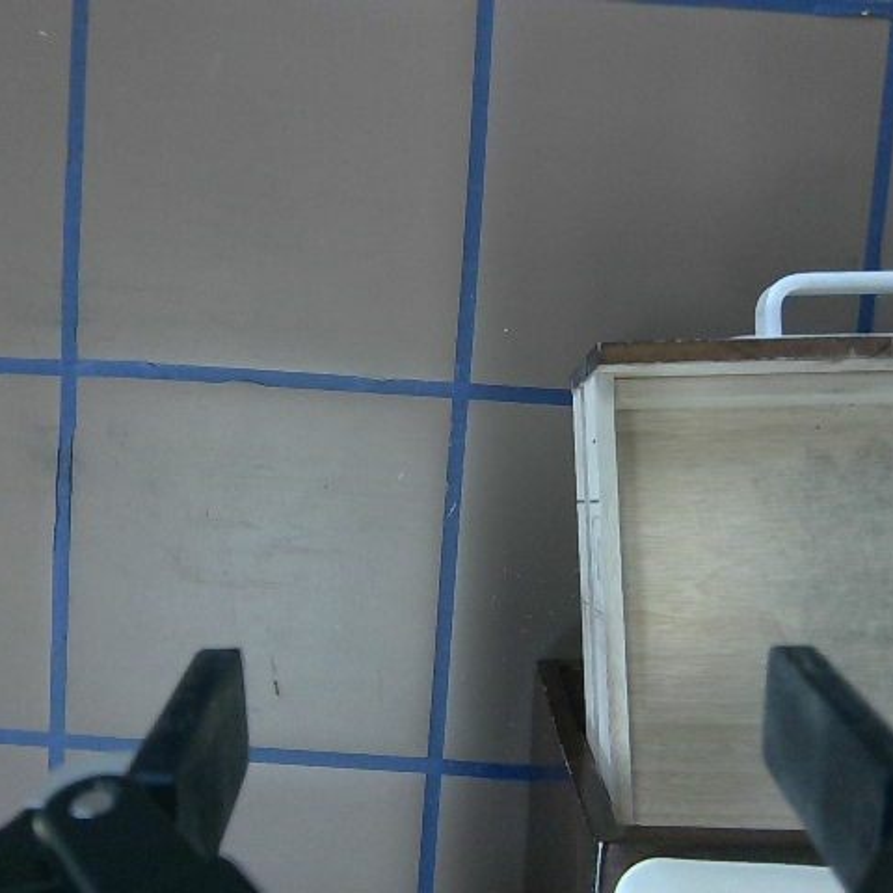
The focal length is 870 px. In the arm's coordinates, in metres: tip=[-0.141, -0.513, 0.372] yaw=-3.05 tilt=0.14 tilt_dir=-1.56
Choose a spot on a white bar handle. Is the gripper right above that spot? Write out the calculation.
White bar handle: at (877, 279)
Spot straight below the gripper: (470, 465)
Offset right in the picture: about 0.182 m
Offset up in the picture: about 0.093 m
Picture right, in the arm's axes = (cos(yaw), sin(yaw)) = (cos(-3.05), sin(-3.05)) = (-0.996, -0.091)
Picture up, in the arm's axes = (-sin(yaw), cos(yaw)) = (0.091, -0.996)
Move = offset right * picture right + offset up * picture up = 0.182 * (-0.996, -0.091) + 0.093 * (0.091, -0.996) = (-0.173, -0.109) m
Target = tip + move = (-0.141, -0.513) + (-0.173, -0.109) = (-0.314, -0.622) m
Length of the move = sqrt((-0.173)^2 + (-0.109)^2) = 0.204 m
Lined up (within 0.02 m)? 0.204 >= 0.02, so no
